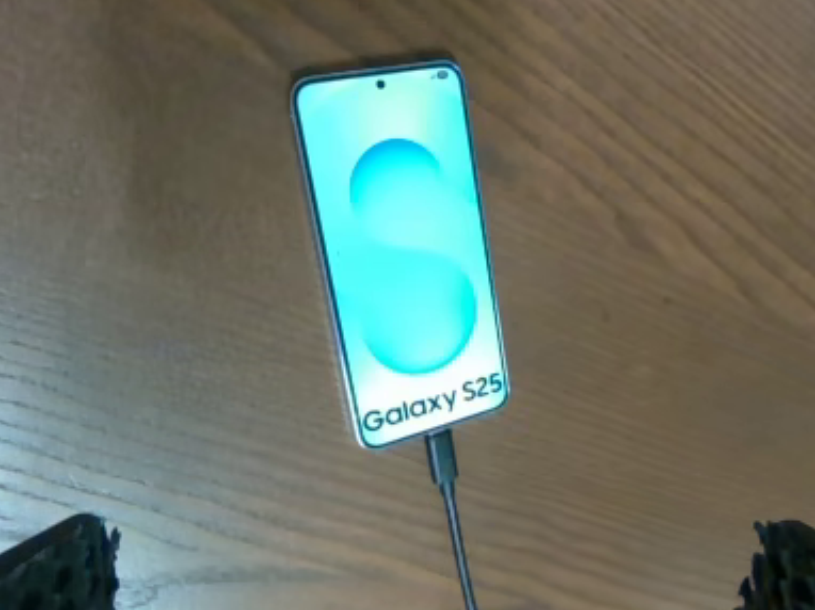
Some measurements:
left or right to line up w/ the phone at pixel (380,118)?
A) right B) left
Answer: B) left
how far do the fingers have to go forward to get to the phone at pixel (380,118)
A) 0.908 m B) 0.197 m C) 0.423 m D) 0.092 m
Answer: B) 0.197 m
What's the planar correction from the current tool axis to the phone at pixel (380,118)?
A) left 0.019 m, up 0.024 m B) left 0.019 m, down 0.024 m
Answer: A) left 0.019 m, up 0.024 m
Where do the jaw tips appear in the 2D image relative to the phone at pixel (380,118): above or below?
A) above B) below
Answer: B) below
